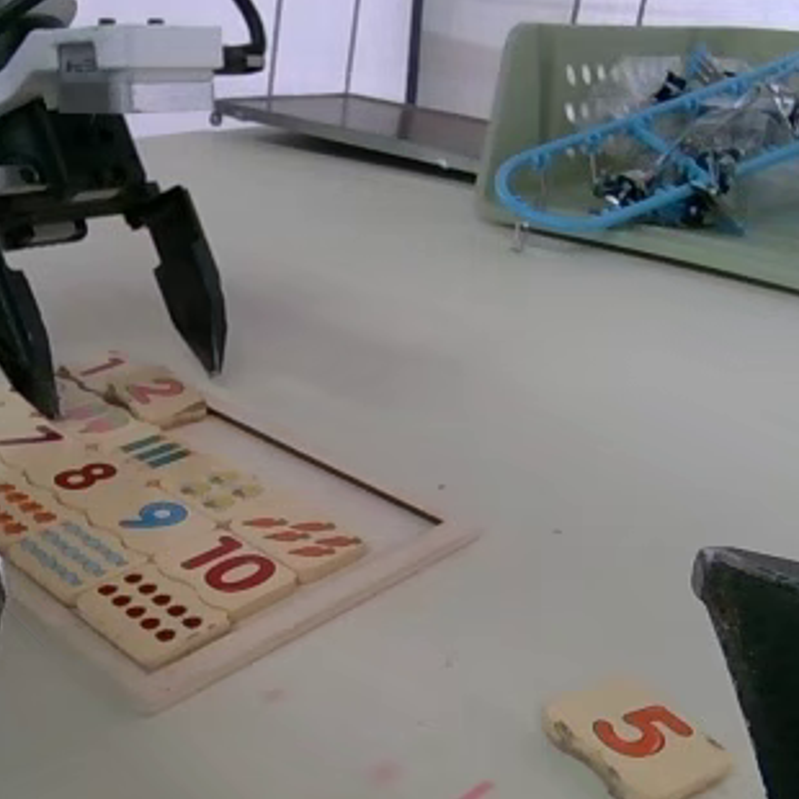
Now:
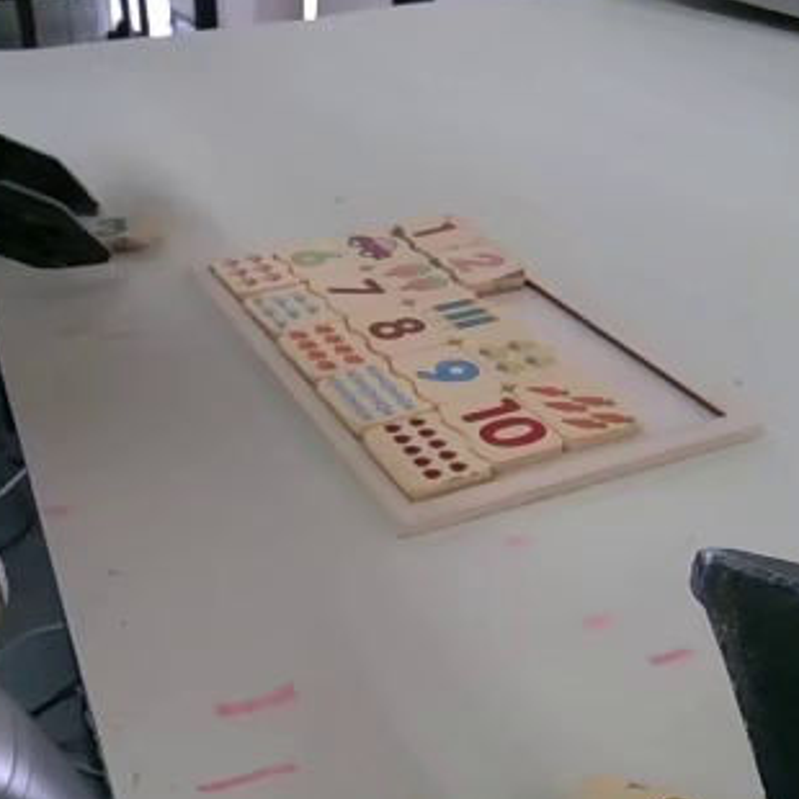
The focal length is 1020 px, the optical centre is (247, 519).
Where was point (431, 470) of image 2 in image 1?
[163, 631]
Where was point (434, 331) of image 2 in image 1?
[127, 473]
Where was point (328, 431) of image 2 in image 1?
[32, 604]
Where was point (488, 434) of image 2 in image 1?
[214, 579]
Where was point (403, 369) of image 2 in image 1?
[103, 521]
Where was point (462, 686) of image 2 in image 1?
out of view
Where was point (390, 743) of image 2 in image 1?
out of view
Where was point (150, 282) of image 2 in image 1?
out of view
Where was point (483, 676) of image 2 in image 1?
out of view
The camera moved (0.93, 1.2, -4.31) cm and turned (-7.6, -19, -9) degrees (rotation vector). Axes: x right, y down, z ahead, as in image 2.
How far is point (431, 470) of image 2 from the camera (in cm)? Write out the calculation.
Same point in image 1: (163, 631)
Lens distortion: small
With the camera's turn undone = (163, 631) rotated by (7.6, 19, 9) degrees = (499, 508)
Disparity in x = 499 − 431 = 68 px
Pixels from centre = 499 − 247 = 252 px
Depth = (focal length × move right − pixels from centre × move ahead) ÷ disparity = (1020 × 0.93 − 252 × (-4.31)) ÷ 68 = (948.6 − (-1086.12)) ÷ 68 = 2034.72 ÷ 68 = 29.9 cm
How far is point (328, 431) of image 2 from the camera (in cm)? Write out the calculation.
Same point in image 1: (32, 604)
Lens distortion: small
With the camera's turn undone = (32, 604) rotated by (7.6, 19, 9) degrees = (373, 460)
Disparity in x = 373 − 328 = 45 px
Pixels from centre = 373 − 247 = 126 px
Depth = (focal length × move right − pixels from centre × move ahead) ÷ disparity = (1020 × 0.93 − 126 × (-4.31)) ÷ 45 = (948.6 − (-543.06)) ÷ 45 = 1491.66 ÷ 45 = 33.1 cm
